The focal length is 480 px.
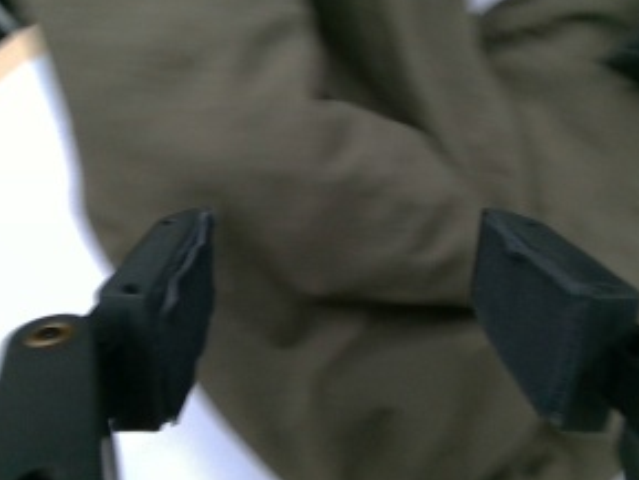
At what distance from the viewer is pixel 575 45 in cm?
22.0

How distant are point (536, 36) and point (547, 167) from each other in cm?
8.0

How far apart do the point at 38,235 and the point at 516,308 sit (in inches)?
10.10

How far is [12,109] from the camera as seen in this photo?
0.335m

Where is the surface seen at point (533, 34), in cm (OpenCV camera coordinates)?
(10.2, -9.8, 22.9)

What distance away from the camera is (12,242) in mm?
261

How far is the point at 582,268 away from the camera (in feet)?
0.245

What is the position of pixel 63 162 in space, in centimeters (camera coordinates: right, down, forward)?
(-15.5, -4.7, 28.6)

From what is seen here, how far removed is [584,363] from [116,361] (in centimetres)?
6.8

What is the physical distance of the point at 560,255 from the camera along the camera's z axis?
0.258 ft

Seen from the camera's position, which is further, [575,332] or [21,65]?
[21,65]

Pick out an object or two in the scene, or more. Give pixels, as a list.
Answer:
- cloth (372, 171)

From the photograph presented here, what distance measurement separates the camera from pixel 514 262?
0.083m

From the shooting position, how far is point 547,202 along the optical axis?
0.591 feet

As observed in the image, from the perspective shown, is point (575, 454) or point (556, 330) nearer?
point (556, 330)

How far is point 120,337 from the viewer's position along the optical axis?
0.227 feet

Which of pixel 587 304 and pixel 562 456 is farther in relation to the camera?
pixel 562 456

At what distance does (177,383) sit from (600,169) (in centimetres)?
18.2
